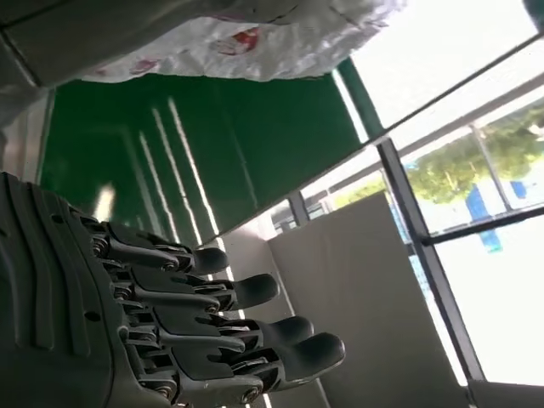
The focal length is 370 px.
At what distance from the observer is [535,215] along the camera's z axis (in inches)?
89.02

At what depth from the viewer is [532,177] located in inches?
88.80

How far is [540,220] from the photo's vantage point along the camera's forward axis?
224.6 cm

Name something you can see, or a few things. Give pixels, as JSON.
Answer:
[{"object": "parcel", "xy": [248, 37]}]

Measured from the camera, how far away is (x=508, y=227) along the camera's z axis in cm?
237.6
